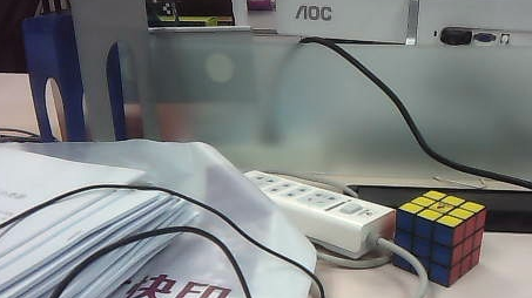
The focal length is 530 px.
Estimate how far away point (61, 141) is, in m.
0.580
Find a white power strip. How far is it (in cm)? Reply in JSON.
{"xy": [347, 225], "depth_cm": 46.5}
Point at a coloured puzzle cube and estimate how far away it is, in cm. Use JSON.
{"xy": [438, 225], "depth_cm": 43.7}
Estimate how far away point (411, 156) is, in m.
0.678
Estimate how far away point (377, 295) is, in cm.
43.8
